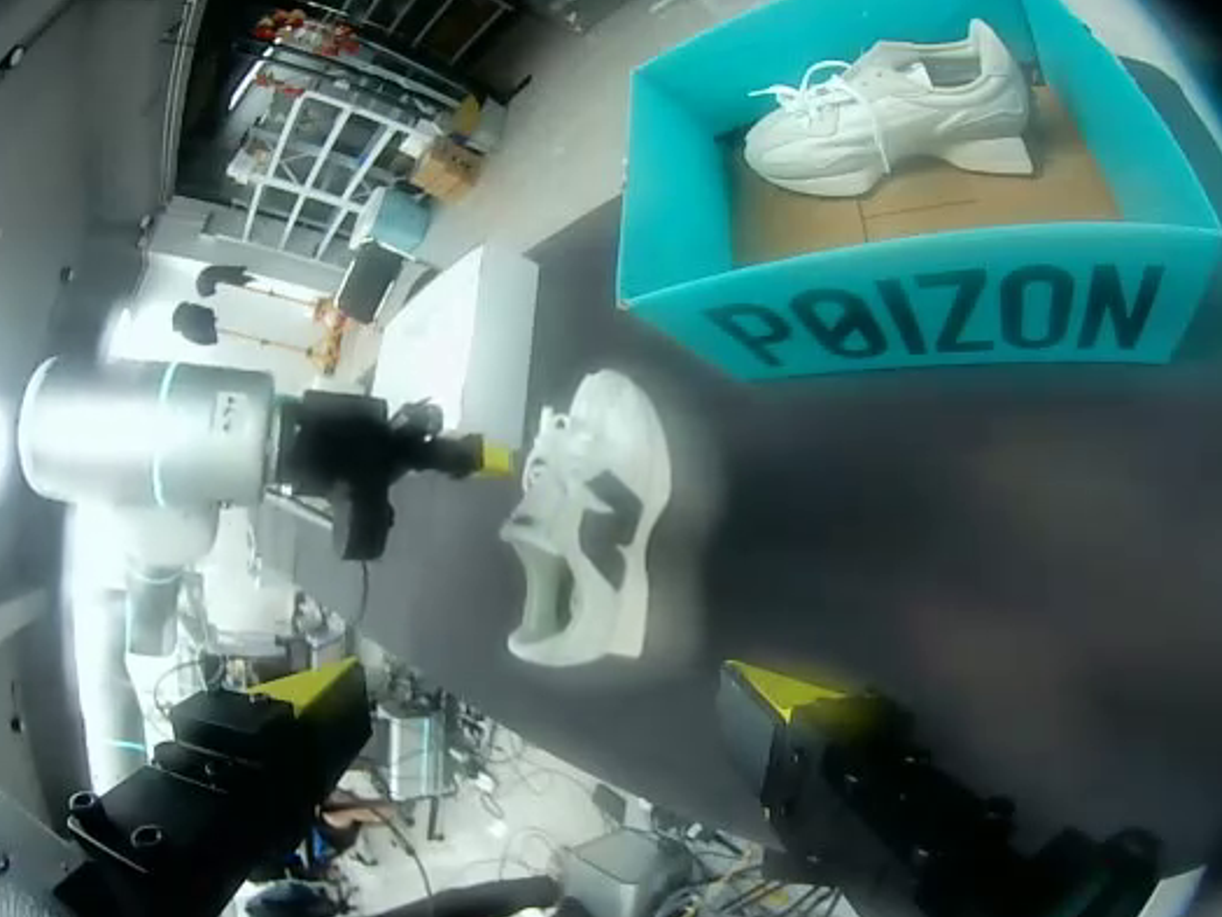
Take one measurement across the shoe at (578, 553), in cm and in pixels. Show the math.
Real span: about 28.4 cm
Edges: (559, 665), (611, 371)
Span in pixels = sqrt((611 - 559)^2 + (665 - 371)^2) = 299 px
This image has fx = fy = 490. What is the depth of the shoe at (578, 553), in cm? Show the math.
Distance from the camera = focal length * real span / span in pixels = 490 * 28.4 / 299 = 46.5 cm
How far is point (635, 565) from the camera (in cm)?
43.5
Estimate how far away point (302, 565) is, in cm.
163.2
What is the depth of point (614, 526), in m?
0.435
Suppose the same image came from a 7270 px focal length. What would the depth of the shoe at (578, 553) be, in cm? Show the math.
Distance from the camera = focal length * real span / span in pixels = 7270 * 28.4 / 299 = 690.5 cm
